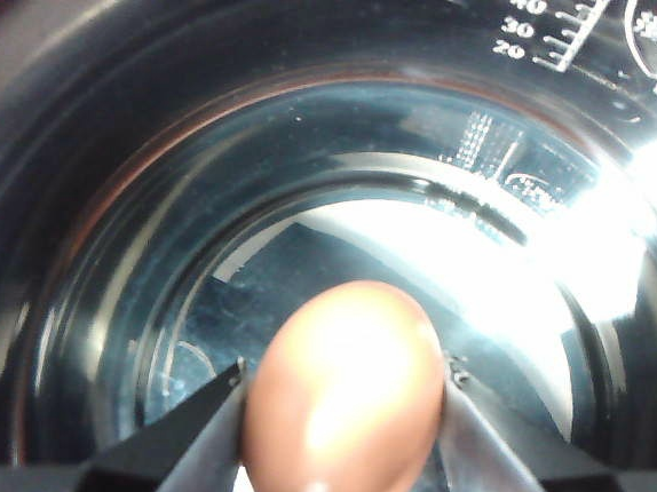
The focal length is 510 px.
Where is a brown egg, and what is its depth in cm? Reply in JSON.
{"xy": [342, 411], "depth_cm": 9.7}
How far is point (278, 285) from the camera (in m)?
0.167
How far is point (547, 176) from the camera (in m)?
0.139
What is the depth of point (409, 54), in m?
0.121
